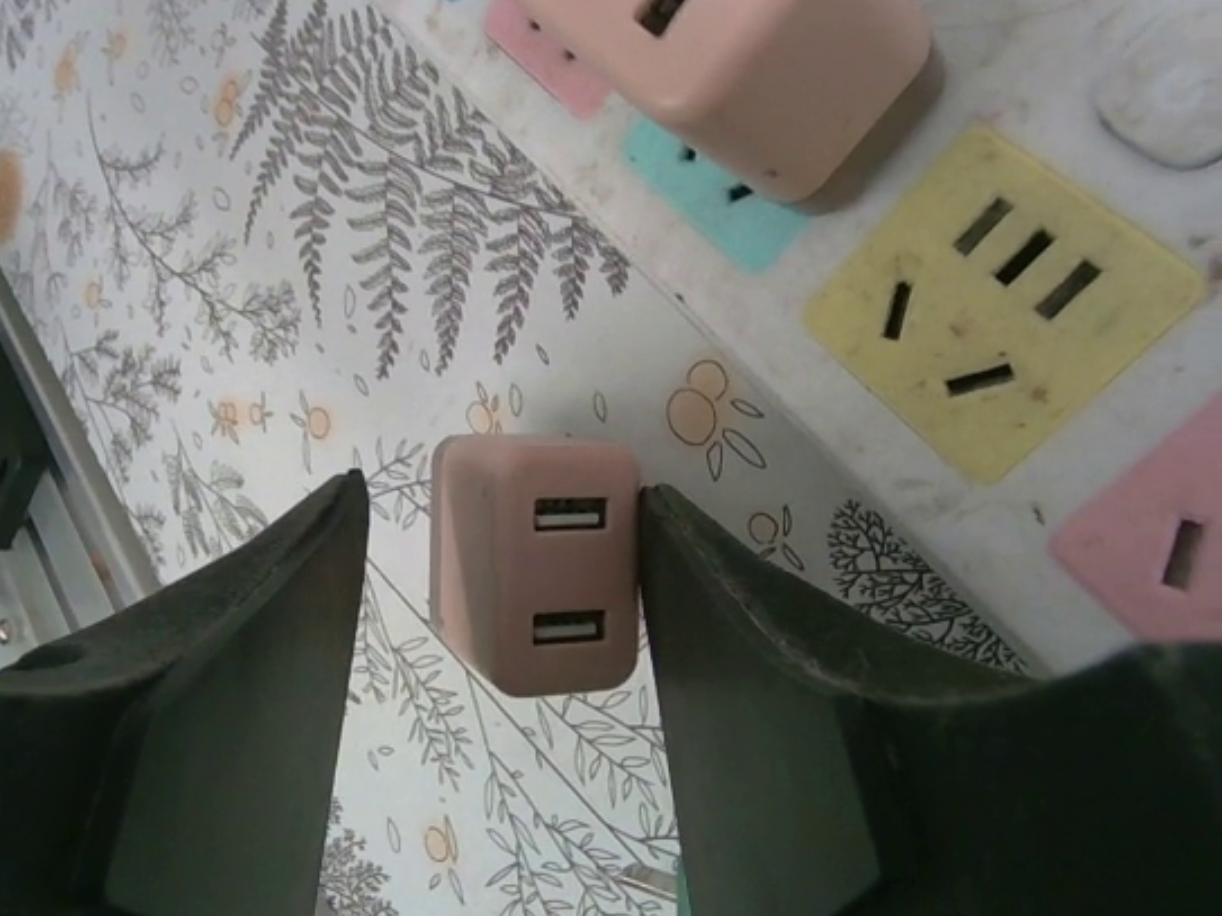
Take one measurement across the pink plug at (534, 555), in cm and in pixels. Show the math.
Actual span ≈ 4.1 cm
Opposite edges: (534, 437), (534, 696)
Span in the image = 696 − 437 = 259 px
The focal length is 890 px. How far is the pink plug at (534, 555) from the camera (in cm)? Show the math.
Distance = focal length × actual span ÷ span in the image = 890 × 4.1 ÷ 259 = 14.1 cm
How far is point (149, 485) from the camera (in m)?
0.288
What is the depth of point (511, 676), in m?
0.139
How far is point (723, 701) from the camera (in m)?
0.089
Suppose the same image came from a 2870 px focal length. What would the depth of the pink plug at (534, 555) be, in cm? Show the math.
Distance = focal length × actual span ÷ span in the image = 2870 × 4.1 ÷ 259 = 45.4 cm
